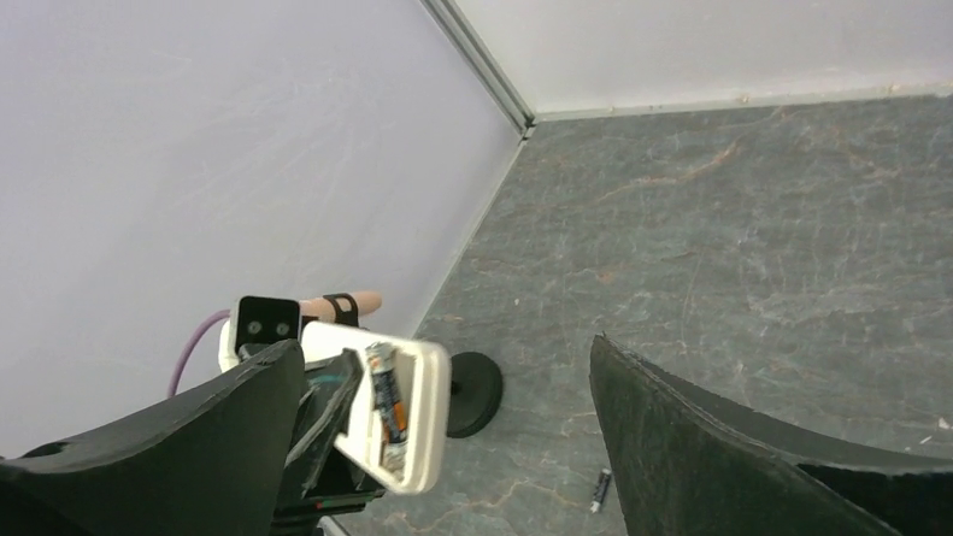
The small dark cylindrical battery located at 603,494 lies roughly seventeen inches from the fingertips.
